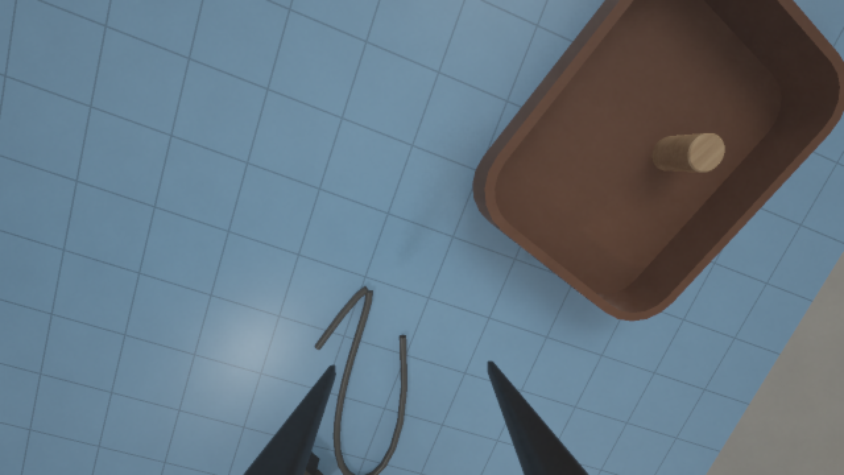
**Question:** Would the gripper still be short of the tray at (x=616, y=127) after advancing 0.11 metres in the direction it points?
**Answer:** no

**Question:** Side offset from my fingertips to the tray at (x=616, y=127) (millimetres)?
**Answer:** 121 millimetres to the right

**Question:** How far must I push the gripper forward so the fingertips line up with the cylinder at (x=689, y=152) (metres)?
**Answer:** approx. 0.034 metres

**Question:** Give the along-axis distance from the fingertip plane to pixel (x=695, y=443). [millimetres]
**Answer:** approx. 66 millimetres

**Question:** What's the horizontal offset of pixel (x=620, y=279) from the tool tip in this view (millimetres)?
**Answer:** 135 millimetres to the right

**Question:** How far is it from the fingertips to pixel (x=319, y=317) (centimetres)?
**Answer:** approx. 8.3 centimetres

